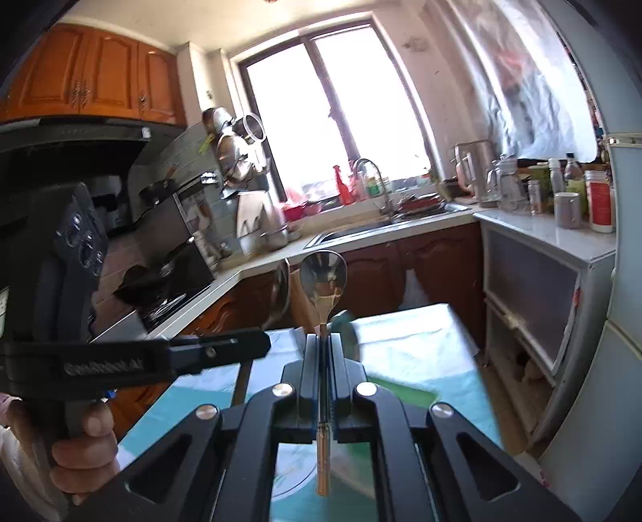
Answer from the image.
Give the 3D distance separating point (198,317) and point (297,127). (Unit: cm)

126.2cm

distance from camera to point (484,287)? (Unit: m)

0.789m

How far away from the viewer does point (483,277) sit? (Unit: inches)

32.4in

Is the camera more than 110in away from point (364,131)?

no

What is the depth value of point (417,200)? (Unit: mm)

961mm

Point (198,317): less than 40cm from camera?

no

